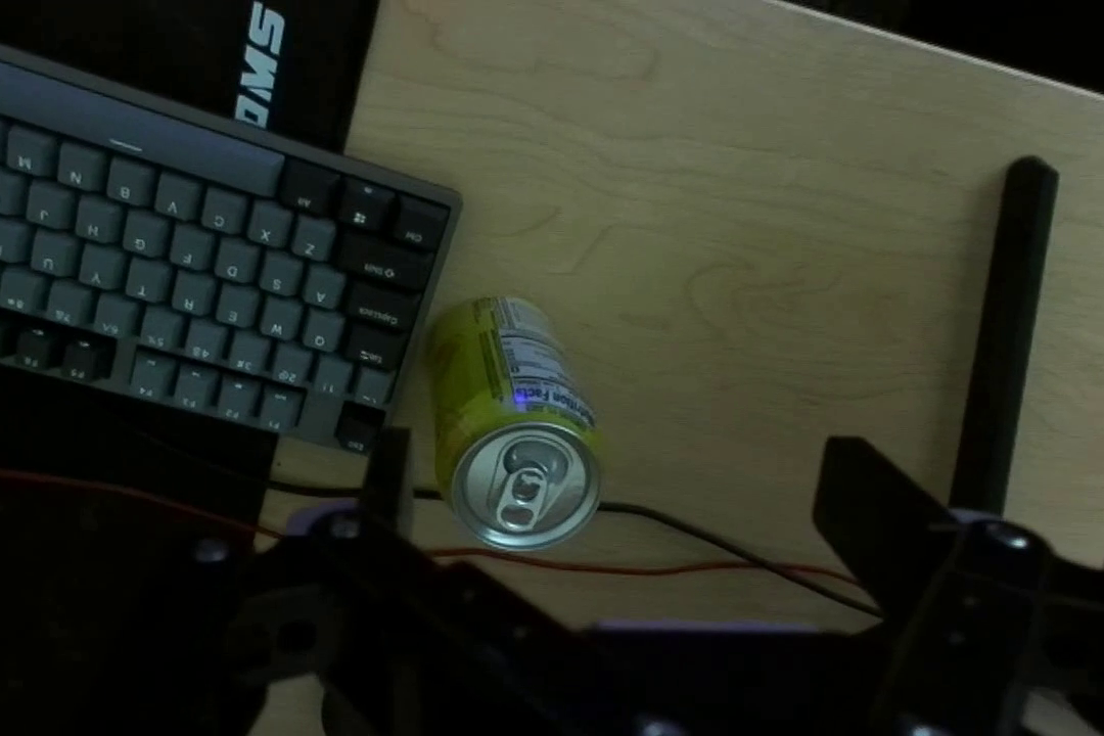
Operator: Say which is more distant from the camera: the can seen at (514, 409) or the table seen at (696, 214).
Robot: The table.
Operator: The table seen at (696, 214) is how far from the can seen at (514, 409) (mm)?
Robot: About 158 millimetres.
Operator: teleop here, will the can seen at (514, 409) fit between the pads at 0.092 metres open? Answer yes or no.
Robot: Yes.
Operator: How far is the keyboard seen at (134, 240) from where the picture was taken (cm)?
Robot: About 32.0 centimetres.
